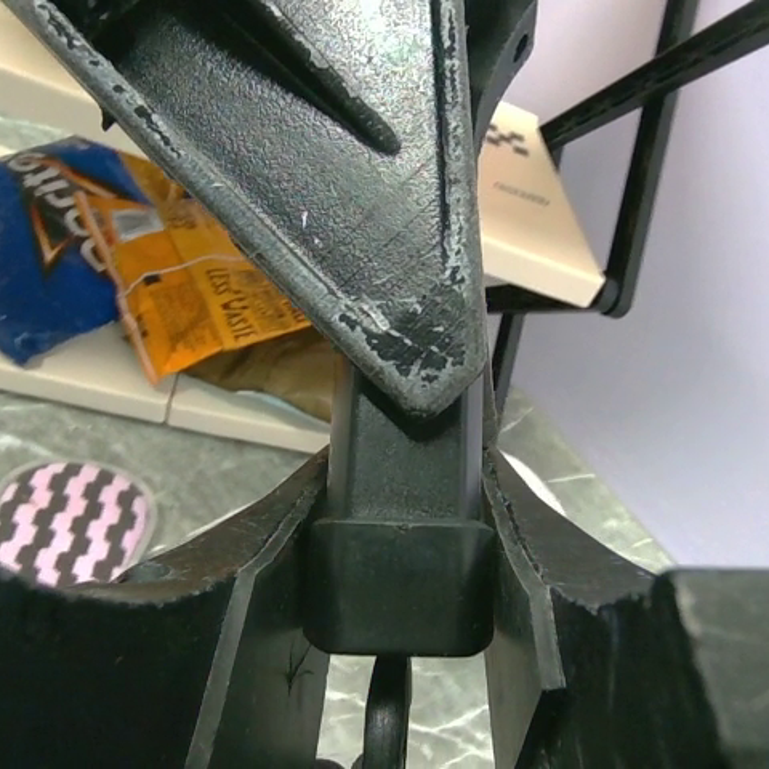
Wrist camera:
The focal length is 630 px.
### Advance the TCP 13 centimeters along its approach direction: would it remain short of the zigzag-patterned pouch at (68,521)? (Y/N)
N

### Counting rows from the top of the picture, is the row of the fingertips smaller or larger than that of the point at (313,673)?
smaller

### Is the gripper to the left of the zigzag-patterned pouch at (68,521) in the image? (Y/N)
N

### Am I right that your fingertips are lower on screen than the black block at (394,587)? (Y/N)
N

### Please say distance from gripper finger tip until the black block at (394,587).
7.1 centimeters

